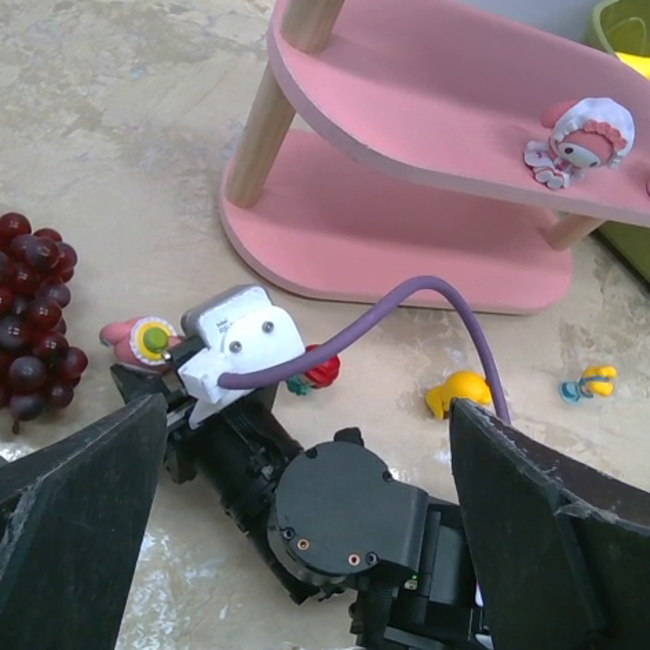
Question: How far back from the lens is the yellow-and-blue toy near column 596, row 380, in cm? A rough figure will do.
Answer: 52 cm

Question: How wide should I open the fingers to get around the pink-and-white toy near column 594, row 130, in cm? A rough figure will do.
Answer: 4 cm

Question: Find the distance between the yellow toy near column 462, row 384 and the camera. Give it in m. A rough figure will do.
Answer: 0.44 m

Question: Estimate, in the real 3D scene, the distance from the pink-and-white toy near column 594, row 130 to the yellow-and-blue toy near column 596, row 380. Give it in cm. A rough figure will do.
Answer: 28 cm

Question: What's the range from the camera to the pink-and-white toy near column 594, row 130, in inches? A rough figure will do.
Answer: 12 in

